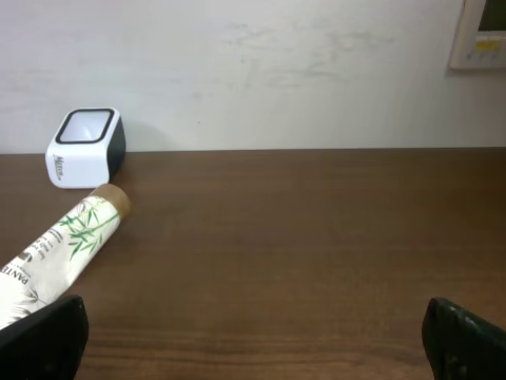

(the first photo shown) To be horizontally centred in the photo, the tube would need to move right.
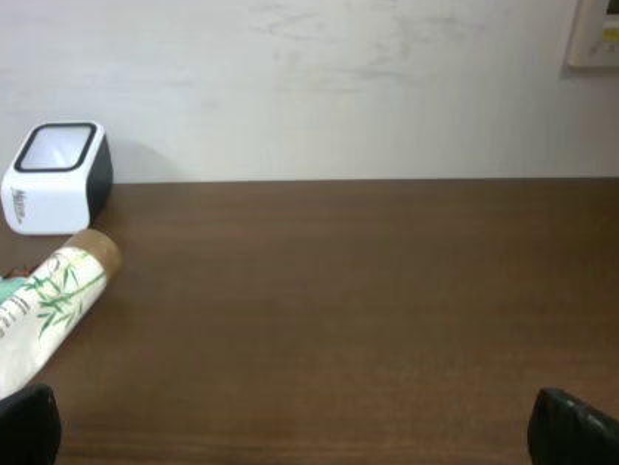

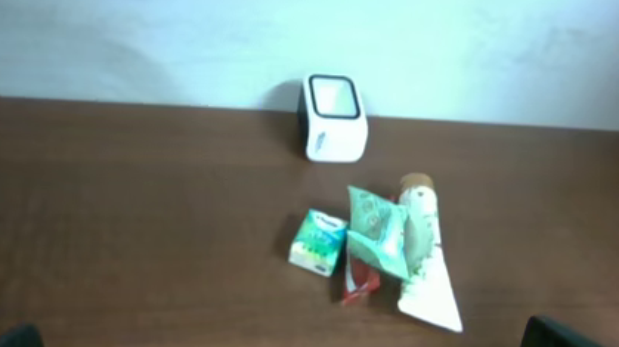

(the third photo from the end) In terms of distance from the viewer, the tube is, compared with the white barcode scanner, closer.
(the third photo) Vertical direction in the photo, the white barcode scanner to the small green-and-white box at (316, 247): down.
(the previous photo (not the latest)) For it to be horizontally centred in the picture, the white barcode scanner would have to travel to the right.
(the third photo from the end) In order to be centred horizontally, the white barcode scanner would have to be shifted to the right.
